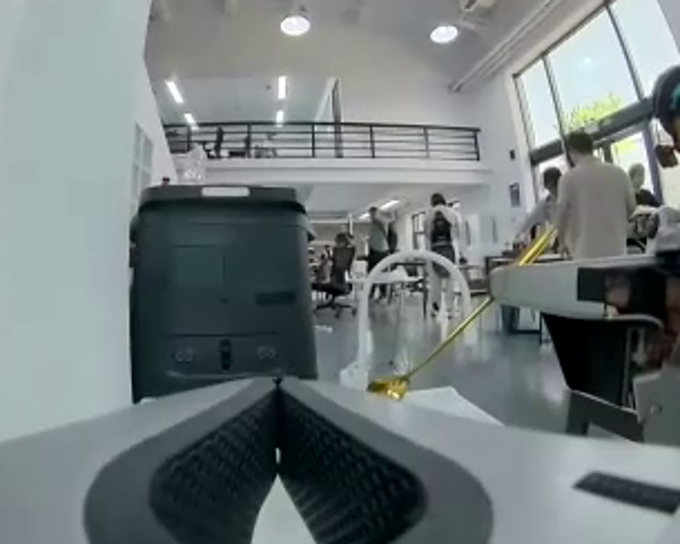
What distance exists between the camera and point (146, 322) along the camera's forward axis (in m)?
0.837

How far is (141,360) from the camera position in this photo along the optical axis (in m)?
0.831

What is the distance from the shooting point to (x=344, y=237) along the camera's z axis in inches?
186.01

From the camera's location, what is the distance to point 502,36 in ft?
15.946

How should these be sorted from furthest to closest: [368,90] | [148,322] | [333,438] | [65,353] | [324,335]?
[368,90] > [324,335] > [148,322] > [65,353] > [333,438]

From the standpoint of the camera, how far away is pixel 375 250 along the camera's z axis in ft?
19.112

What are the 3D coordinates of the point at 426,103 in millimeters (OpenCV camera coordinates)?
(1867, -3330, 6342)

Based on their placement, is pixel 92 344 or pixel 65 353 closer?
pixel 65 353

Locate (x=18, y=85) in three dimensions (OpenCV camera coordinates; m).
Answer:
(-0.593, -0.339, 0.390)

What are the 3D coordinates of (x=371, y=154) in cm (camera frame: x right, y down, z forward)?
(64.9, -222.9, 628.5)

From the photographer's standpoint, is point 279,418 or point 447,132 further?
point 447,132

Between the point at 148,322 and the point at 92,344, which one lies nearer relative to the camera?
the point at 92,344

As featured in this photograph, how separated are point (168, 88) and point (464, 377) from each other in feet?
22.102

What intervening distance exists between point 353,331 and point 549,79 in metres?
5.317

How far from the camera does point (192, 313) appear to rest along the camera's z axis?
87.4cm

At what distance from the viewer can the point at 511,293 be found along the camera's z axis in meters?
0.213

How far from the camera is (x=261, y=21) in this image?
5358 millimetres

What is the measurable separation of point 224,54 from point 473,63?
191.27 inches

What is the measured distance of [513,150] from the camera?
586.7 centimetres

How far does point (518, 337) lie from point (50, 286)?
12.223 feet

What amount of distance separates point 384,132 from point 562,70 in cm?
336.8

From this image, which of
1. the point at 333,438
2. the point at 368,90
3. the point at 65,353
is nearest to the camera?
the point at 333,438

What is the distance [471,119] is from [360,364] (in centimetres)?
730.0
